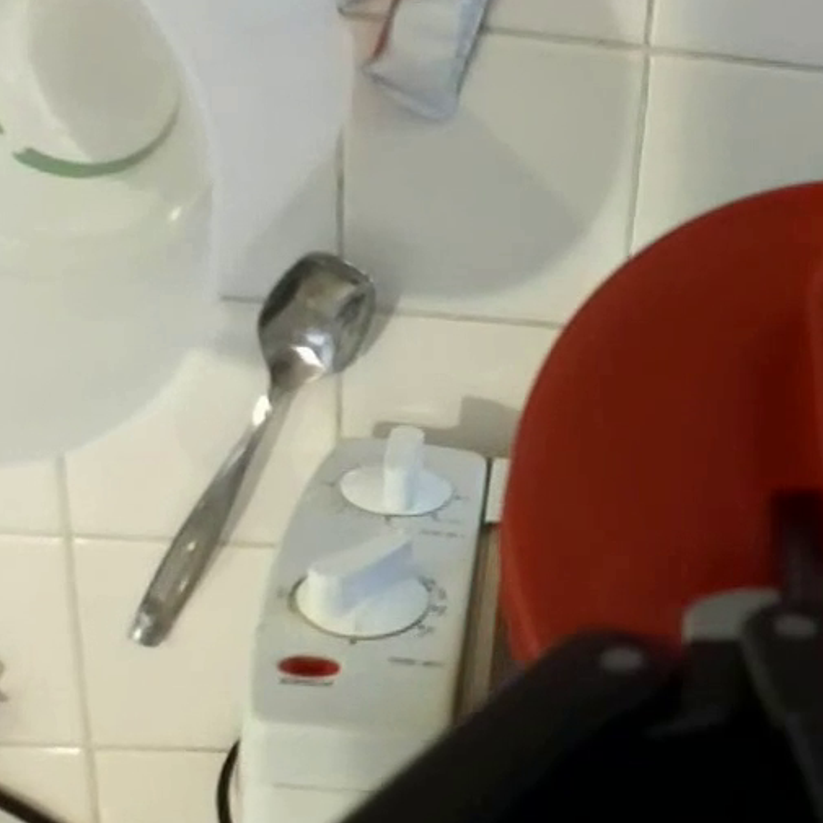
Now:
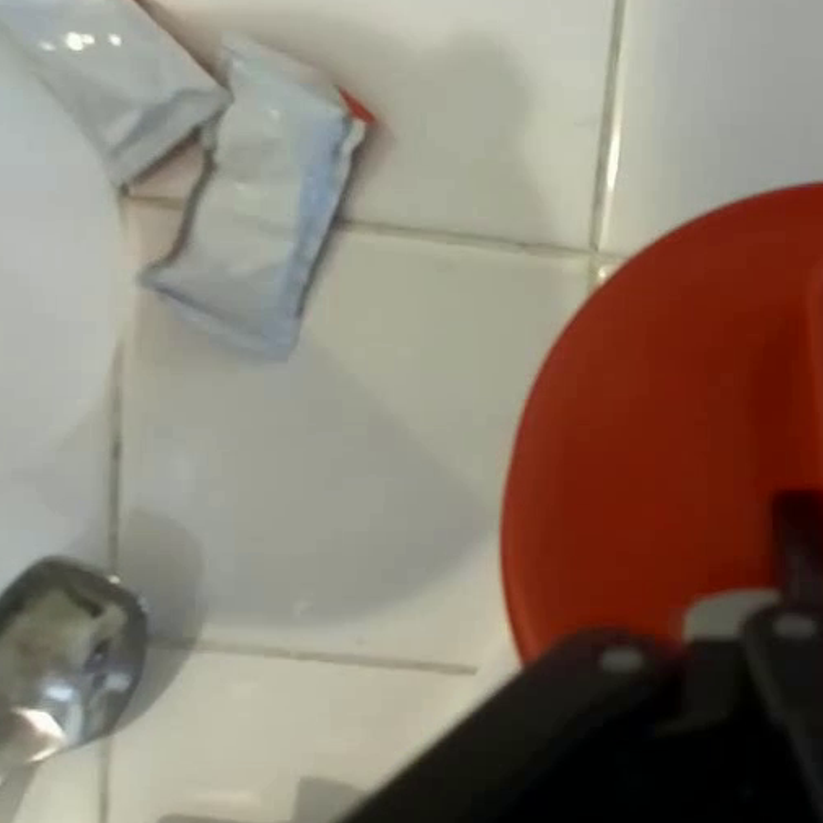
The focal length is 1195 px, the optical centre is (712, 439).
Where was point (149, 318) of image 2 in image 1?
[363, 95]
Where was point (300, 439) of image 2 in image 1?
[460, 175]
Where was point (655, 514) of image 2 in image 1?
moved
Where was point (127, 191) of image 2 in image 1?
[345, 10]
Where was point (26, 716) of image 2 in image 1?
[298, 351]
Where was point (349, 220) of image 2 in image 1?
[490, 27]
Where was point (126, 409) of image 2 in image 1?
[347, 157]
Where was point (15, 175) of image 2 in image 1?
[304, 8]
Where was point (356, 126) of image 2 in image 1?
out of view
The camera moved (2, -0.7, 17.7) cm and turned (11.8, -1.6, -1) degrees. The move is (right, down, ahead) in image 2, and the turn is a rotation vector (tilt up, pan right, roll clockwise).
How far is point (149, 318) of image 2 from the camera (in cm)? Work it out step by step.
In image 1: (363, 95)
Lens distortion: small
Without the rotation = (363, 95) rotated by (-11.8, 1.6, 1) degrees = (415, 346)
Parallax in x = 415 - 149 = 266 px
Pixels from centre = 415 - 712 = -297 px
Depth = (focal length * move right - pixels from centre * move ahead) / parallax = (1195 * 2 - (-297) * 17.7) / 266 = (2390 - (-5256.9)) / 266 = 7646.9 / 266 = 28.7 cm
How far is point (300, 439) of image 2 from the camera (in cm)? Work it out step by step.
In image 1: (460, 175)
Lens distortion: small
Without the rotation = (460, 175) rotated by (-11.8, 1.6, 1) degrees = (503, 422)
Parallax in x = 503 - 300 = 203 px
Pixels from centre = 503 - 712 = -209 px
Depth = (focal length * move right - pixels from centre * move ahead) / parallax = (1195 * 2 - (-209) * 17.7) / 203 = (2390 - (-3699.3)) / 203 = 6089.3 / 203 = 30.0 cm
